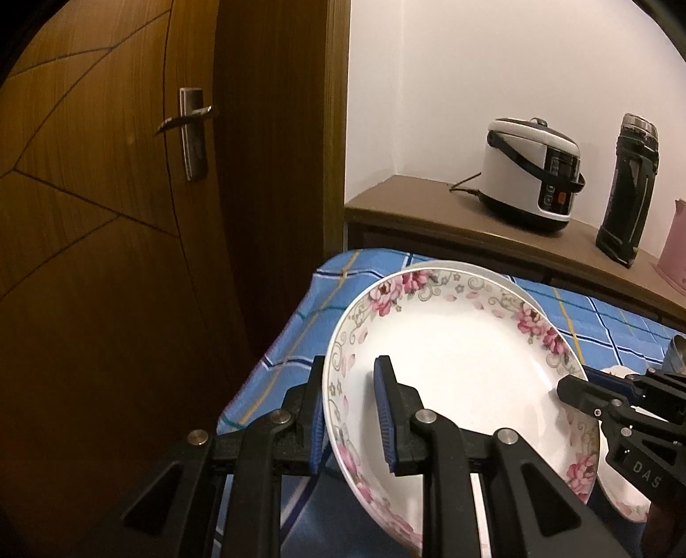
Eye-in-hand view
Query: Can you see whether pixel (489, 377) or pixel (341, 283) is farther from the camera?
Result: Pixel (341, 283).
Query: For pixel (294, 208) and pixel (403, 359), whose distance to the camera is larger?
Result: Pixel (294, 208).
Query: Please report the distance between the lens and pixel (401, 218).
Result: About 16.5 inches.
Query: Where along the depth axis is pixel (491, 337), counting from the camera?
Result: About 6.2 inches.
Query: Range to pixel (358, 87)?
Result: About 15.0 inches.
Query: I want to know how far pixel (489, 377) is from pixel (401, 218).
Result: About 12.6 inches.
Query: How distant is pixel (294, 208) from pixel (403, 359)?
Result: About 12.2 inches.
